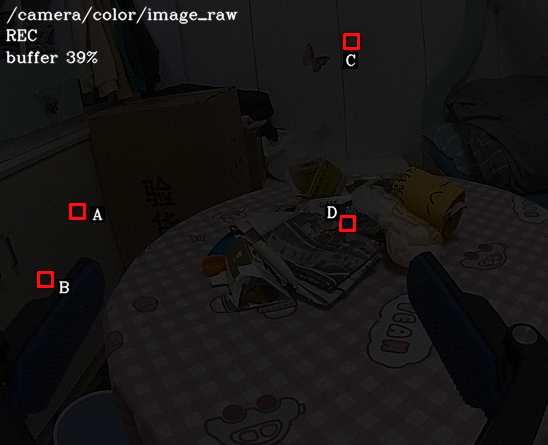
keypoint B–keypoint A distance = 10.0 inches
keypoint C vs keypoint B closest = keypoint B
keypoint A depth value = 42.5 inches
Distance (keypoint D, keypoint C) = 52.9 inches
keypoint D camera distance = 18.8 inches
